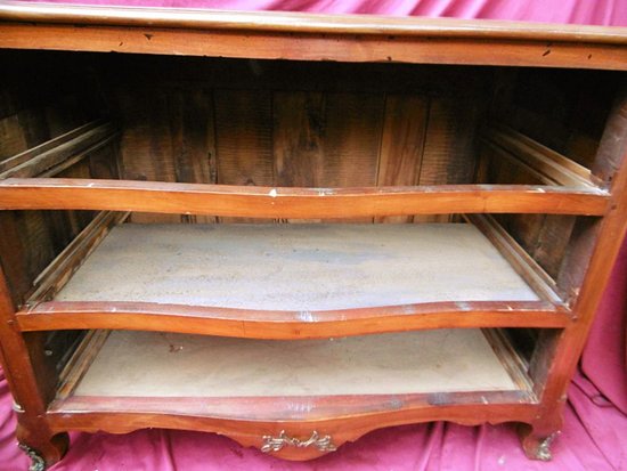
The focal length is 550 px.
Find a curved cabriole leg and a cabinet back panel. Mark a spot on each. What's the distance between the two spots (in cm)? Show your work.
Curved cabriole leg: pixel (537, 441), depth ~ 129.4 cm
Cabinet back panel: pixel (294, 124), depth ~ 140.8 cm
Difference across the image ~ 96.6 cm
Depth difference = 140.8 - 129.4 = 11.4 cm
Straight-line distance = sqrt(difference across the image**2 + depth difference**2) = sqrt(96.6**2 + 11.4**2) = 97.3 cm
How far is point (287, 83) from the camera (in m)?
1.361
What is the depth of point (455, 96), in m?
1.395
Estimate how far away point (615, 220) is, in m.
1.043
